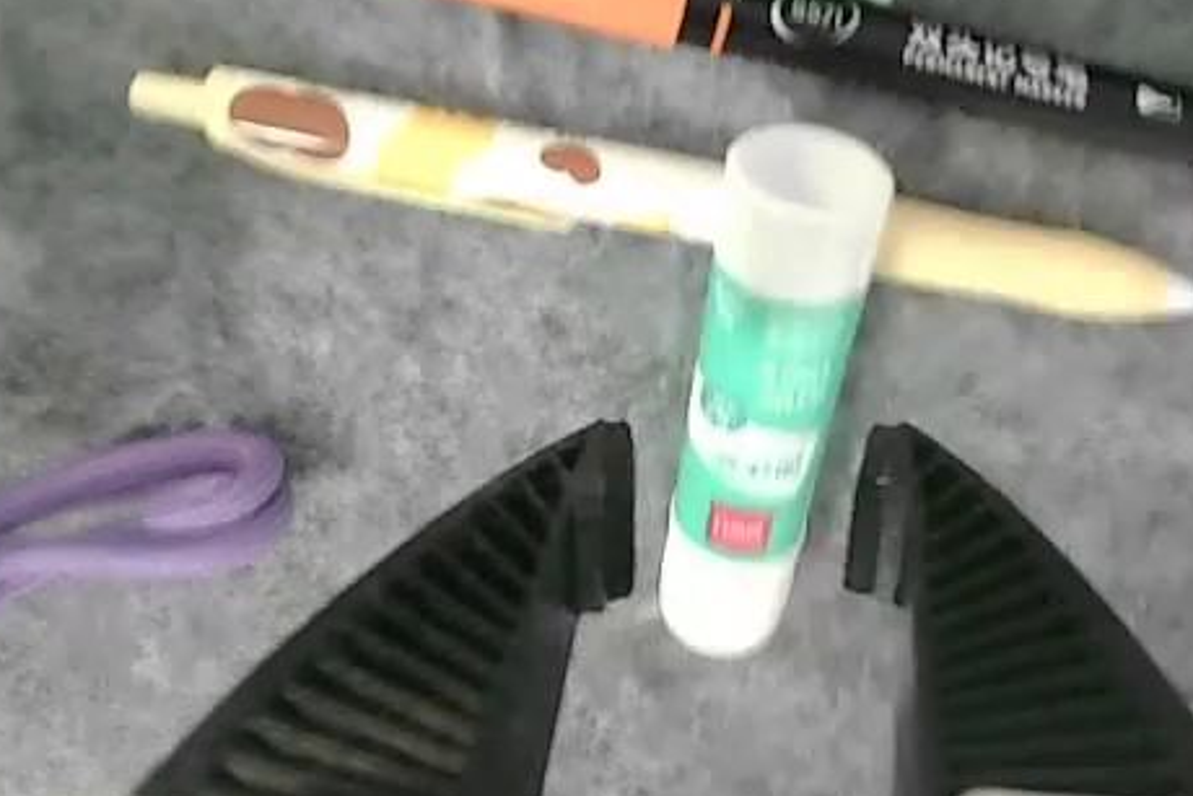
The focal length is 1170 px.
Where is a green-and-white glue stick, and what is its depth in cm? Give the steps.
Location: (768, 390)
Edges: (693, 372), (834, 409)
Size in the image = √((834 − 693)² + (409 − 372)²) = 146 px
True size ≈ 1.9 cm
Distance from the camera = focal length × true size / size in the image = 1170 × 1.9 / 146 = 15.2 cm
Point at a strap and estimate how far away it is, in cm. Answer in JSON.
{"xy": [120, 558], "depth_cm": 17.0}
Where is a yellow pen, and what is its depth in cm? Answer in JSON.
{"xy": [532, 164], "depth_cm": 15.5}
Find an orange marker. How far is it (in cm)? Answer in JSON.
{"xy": [919, 40], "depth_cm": 15.0}
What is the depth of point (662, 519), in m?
0.187
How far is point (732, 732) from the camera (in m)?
0.205
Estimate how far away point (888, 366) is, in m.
0.175
